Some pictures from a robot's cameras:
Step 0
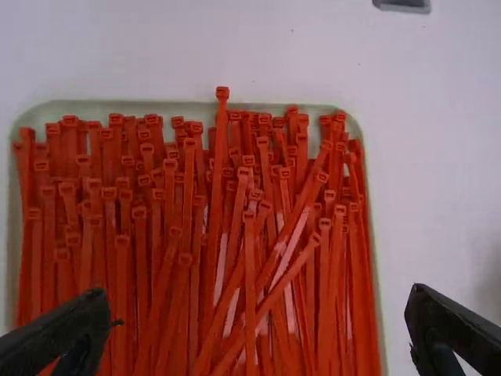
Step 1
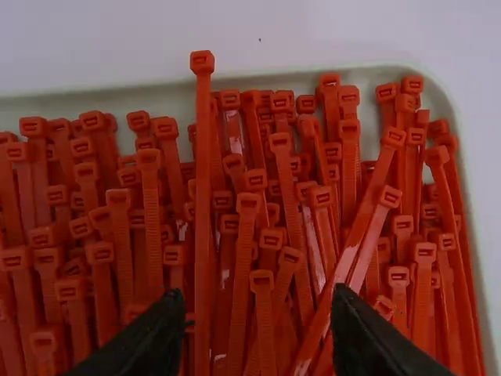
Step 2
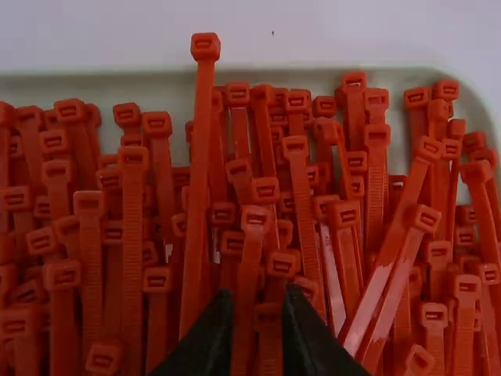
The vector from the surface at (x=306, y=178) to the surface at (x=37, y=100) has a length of 10.4 centimeters.
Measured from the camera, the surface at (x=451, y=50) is 14.8 centimeters away.
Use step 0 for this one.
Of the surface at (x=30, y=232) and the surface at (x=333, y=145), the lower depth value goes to the surface at (x=30, y=232).
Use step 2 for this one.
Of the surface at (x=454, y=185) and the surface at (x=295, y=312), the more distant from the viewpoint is the surface at (x=454, y=185).
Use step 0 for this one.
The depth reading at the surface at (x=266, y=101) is 24.4 centimeters.
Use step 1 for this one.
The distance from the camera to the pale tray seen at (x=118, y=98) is 13.8 centimeters.
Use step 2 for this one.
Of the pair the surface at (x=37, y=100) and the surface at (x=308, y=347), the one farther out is the surface at (x=37, y=100).
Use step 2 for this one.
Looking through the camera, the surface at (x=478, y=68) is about 14.8 centimeters away.
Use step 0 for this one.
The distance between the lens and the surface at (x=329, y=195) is 23.9 centimeters.
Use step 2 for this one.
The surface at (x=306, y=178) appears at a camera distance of 10.8 centimeters.
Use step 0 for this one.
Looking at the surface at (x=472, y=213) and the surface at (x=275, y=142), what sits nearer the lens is the surface at (x=275, y=142).
